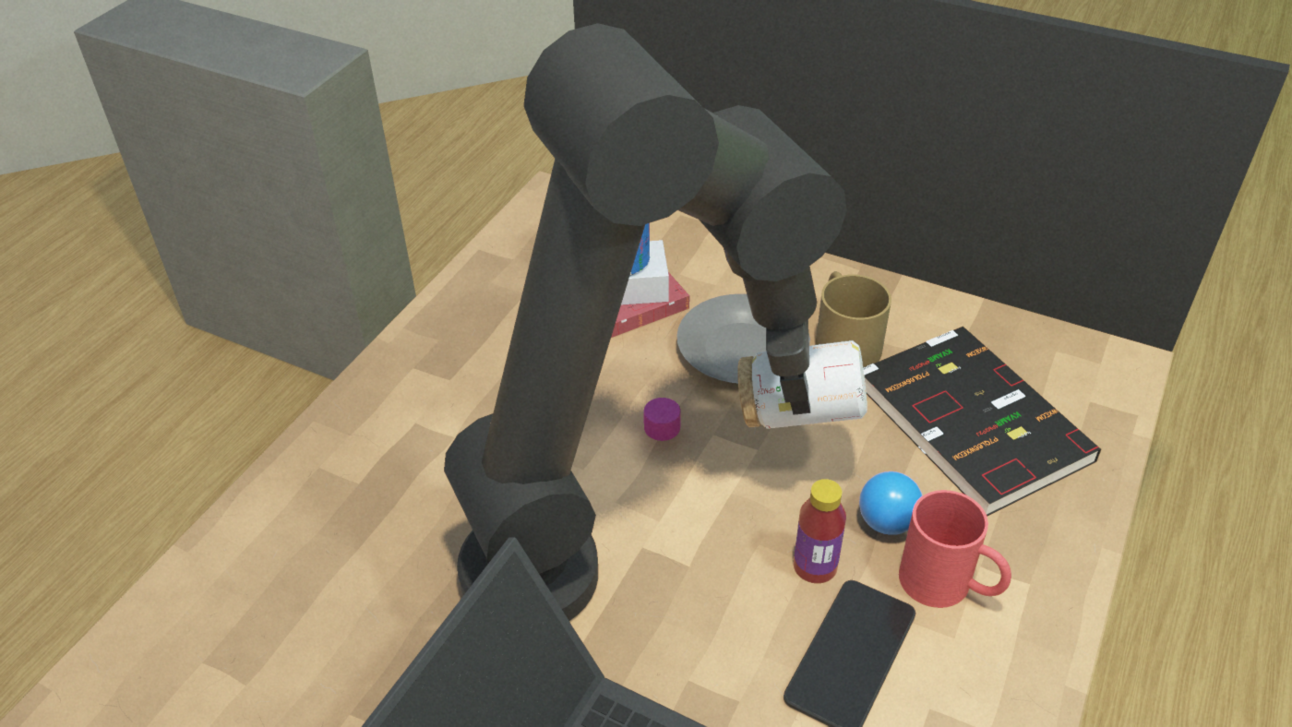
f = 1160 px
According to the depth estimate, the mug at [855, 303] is 144.8 cm from the camera.
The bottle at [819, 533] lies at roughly 113.9 cm from the camera.
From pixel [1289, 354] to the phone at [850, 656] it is 216.4 cm.
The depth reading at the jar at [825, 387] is 116.4 cm.
